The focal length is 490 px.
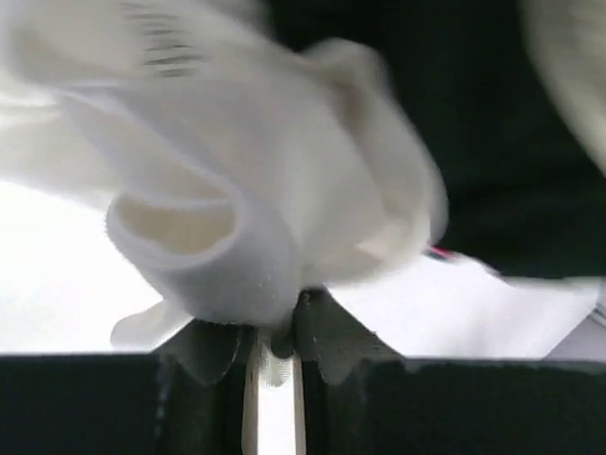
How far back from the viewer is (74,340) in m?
0.283

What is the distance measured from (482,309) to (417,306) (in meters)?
0.162

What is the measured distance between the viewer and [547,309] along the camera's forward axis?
2.708 feet

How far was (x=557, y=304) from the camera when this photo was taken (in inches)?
33.37

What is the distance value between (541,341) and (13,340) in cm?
90.3

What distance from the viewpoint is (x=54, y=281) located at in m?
0.254

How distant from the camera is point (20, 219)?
0.737ft

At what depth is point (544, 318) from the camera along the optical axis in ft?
2.750

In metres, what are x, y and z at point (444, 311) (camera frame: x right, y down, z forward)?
(0.163, 0.097, 0.577)

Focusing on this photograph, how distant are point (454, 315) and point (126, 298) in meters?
0.429

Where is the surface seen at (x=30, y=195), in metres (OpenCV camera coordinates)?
(-0.126, -0.015, 0.221)

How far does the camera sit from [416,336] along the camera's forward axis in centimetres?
57.2

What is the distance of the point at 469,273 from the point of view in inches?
22.06

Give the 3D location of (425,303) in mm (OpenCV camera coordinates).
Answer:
(131, 81, 534)

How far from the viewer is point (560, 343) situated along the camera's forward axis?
3.462 feet
